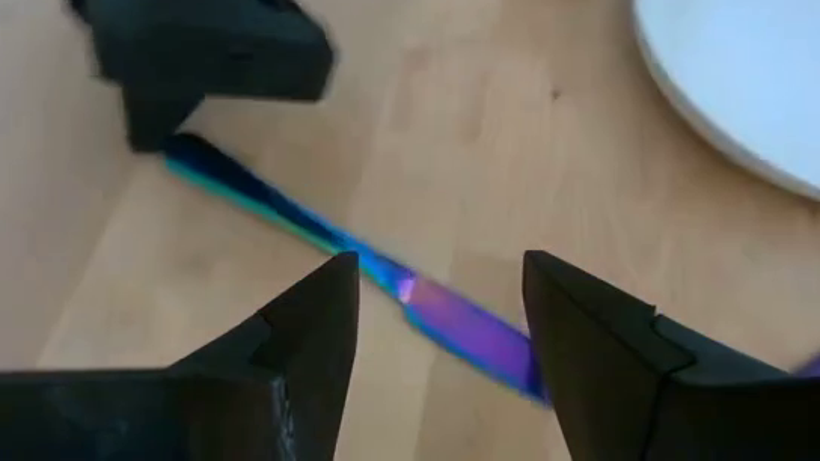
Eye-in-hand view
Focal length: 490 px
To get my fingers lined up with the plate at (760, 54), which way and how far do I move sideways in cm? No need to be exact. 18 cm to the right
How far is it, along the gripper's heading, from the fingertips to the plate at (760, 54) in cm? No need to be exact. ~17 cm
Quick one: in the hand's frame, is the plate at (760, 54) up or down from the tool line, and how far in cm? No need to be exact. 4 cm up
